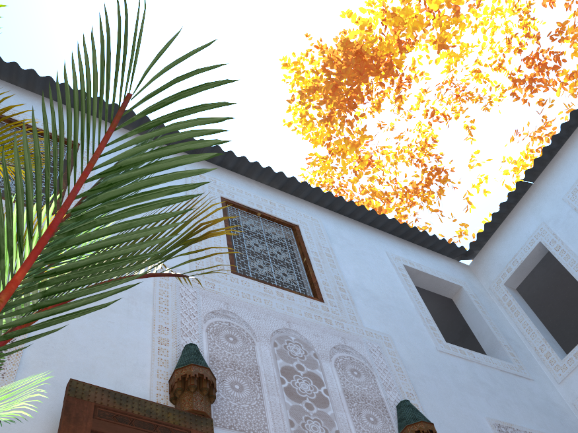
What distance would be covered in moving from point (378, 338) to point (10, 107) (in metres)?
2.59

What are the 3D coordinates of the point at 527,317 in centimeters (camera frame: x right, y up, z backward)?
(196, -82, -470)

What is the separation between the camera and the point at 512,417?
3520mm

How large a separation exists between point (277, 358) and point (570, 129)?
367 cm

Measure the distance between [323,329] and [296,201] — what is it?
1702 mm

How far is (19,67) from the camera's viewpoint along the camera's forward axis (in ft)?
13.4

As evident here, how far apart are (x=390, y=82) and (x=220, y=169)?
575 cm

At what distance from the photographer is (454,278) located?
5.08 meters

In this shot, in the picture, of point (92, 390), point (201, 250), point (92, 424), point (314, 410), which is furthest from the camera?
point (314, 410)

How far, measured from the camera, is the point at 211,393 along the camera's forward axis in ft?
7.60

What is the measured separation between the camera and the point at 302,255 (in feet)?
13.4

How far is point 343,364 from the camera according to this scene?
10.2ft

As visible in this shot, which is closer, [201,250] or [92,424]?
[201,250]

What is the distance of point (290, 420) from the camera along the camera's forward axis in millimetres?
2530

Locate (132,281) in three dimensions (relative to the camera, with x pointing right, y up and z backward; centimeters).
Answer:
(-78, -32, -288)

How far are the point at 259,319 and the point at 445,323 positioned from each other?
339 cm

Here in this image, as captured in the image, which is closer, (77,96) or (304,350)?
(77,96)

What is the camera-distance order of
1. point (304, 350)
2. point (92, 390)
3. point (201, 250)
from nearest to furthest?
point (201, 250), point (92, 390), point (304, 350)

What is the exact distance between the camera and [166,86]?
0.95 metres

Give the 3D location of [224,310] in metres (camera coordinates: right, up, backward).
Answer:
(-0.34, -0.50, -3.03)

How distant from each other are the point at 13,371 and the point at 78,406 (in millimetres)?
336

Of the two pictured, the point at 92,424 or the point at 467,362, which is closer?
the point at 92,424

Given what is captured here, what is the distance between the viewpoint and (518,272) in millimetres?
5044
